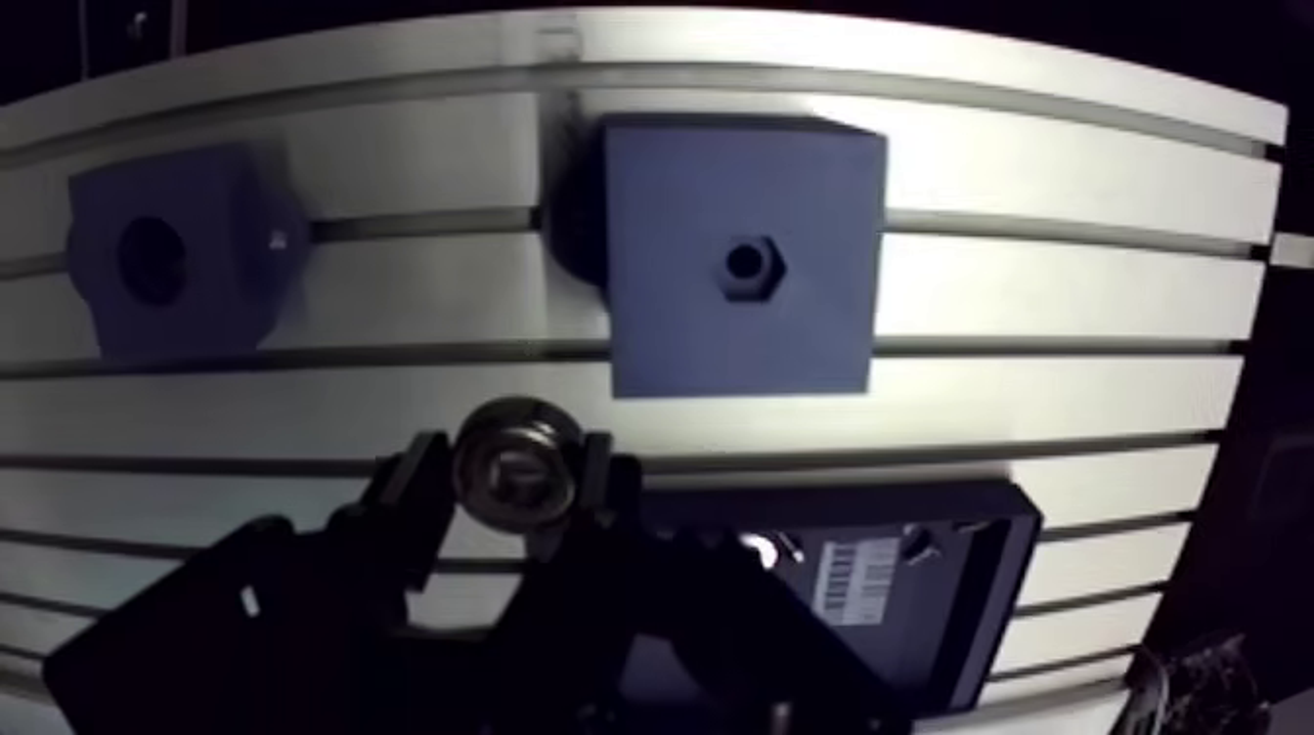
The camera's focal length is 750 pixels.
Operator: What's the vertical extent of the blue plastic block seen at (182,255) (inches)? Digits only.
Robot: 1.0
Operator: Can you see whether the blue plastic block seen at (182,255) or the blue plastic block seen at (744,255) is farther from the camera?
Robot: blue plastic block seen at (182,255)
